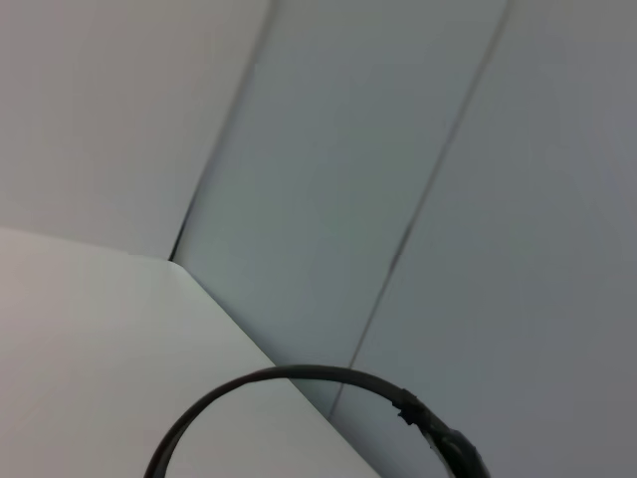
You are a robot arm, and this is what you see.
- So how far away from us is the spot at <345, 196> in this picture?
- 62.7cm
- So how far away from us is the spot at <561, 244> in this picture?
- 43.5cm
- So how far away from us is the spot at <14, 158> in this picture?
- 70.5cm
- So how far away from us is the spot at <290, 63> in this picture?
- 75.1cm
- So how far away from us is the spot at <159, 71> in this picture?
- 75.4cm
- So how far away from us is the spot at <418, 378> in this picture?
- 51.3cm
